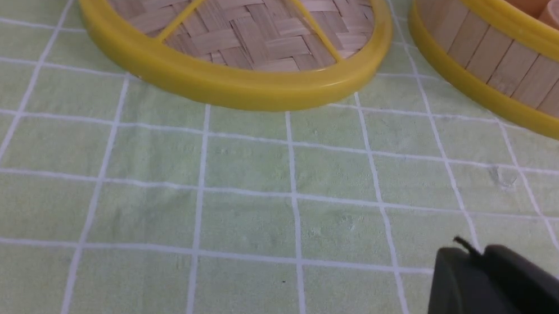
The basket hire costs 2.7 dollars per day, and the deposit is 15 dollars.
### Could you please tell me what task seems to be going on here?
Possibly handling woven basketware

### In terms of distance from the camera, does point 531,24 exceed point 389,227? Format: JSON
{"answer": true}

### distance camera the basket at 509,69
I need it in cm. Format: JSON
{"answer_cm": 32.7}

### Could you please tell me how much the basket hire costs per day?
2.7 dollars

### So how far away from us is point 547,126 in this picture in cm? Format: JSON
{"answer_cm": 33.6}

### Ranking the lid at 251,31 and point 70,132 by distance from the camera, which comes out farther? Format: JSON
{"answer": "lid at 251,31"}

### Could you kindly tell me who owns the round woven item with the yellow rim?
I can't tell from the photo

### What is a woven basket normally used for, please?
Holding or carrying things

